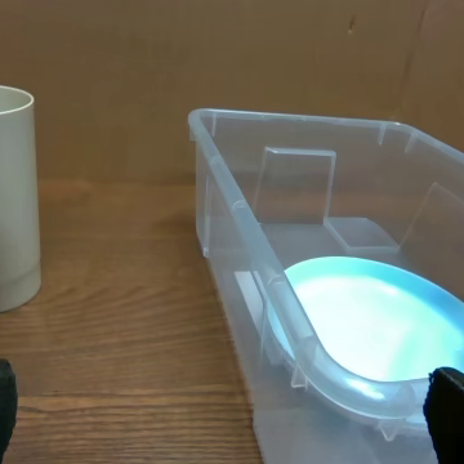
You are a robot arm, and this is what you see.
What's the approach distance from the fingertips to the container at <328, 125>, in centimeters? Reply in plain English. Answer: The axial distance from the jaws to the container at <328, 125> is 39.1 centimeters.
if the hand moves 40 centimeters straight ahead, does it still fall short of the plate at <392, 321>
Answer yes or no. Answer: No
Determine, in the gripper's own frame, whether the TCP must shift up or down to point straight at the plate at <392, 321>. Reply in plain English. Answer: To aim directly at the plate at <392, 321>, the end effector must shift, in its own frame, down.
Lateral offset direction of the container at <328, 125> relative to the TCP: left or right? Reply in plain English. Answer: To bring the tool in line with the container at <328, 125>, nudge it right.
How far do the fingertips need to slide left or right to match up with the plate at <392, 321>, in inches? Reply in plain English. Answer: The arm's lateral step to align the jaws with the plate at <392, 321> is 5.7 inches right.
